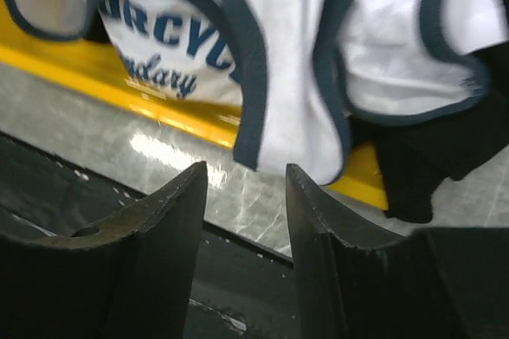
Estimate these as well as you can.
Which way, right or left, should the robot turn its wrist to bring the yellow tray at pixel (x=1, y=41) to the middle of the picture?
left
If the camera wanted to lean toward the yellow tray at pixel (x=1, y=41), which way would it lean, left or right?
left
